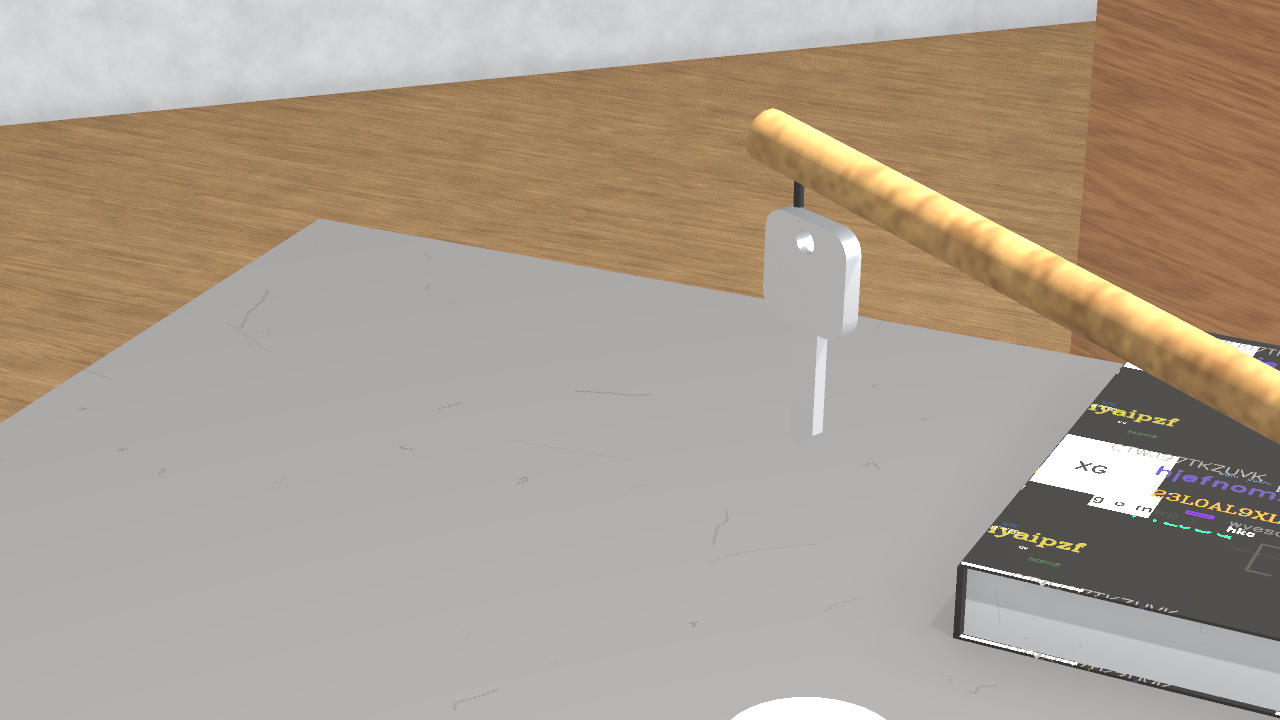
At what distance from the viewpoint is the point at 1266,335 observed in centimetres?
230.8

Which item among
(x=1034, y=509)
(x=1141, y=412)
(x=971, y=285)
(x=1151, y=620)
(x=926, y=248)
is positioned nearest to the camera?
(x=926, y=248)

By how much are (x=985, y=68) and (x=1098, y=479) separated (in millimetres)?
3283

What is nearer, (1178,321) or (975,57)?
(1178,321)

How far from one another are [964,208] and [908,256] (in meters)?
2.99

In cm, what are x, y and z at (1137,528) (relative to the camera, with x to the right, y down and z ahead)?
(14.8, 5.0, 80.4)

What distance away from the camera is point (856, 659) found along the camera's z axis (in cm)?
78.3

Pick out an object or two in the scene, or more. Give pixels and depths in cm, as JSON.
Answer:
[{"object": "key", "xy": [811, 301], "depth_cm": 42.7}]

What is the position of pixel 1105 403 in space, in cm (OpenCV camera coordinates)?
(15.2, 1.4, 88.3)

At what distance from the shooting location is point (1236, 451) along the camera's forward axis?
85.1 cm

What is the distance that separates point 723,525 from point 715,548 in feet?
0.05

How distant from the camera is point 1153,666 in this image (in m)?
0.77

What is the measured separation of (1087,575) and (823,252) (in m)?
0.38

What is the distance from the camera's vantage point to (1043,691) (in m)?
0.77

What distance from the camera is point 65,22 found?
377.3 cm

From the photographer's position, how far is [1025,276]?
1.274ft

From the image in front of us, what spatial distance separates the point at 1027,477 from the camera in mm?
890

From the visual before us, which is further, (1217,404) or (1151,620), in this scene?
(1151,620)
